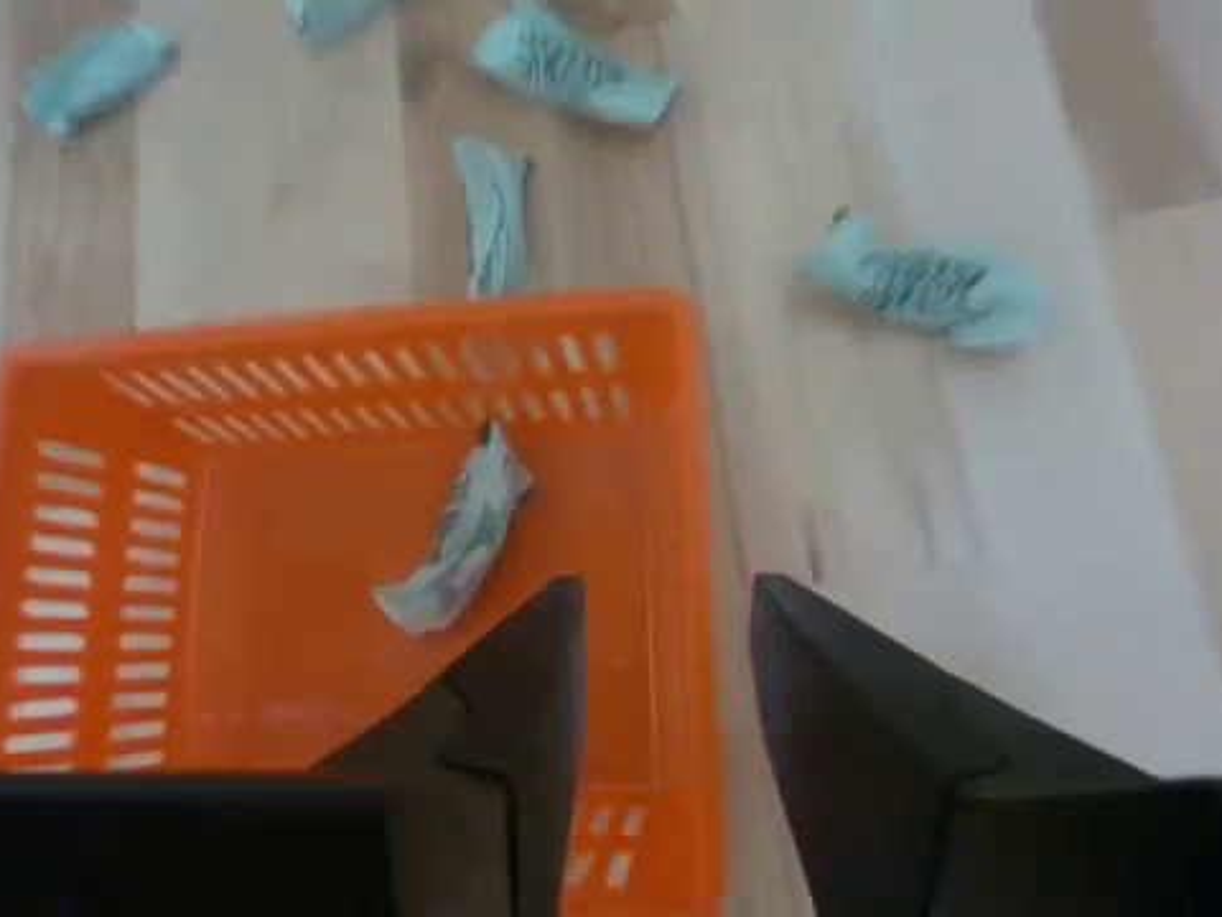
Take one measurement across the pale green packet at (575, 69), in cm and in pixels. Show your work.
Physical span ≈ 2.1 cm
Edge pixels: (555, 106), (589, 44)
Apparent span = √((589 - 555)² + (106 - 44)²) = 71 px
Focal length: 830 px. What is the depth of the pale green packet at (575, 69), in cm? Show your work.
Distance from the camera = focal length × physical span / apparent span = 830 × 2.1 / 71 = 24.5 cm
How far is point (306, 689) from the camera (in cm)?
20.7
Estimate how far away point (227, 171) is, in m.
0.249
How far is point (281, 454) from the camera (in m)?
0.219
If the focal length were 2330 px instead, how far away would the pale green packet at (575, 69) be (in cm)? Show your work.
Distance from the camera = focal length × physical span / apparent span = 2330 × 2.1 / 71 = 68.9 cm
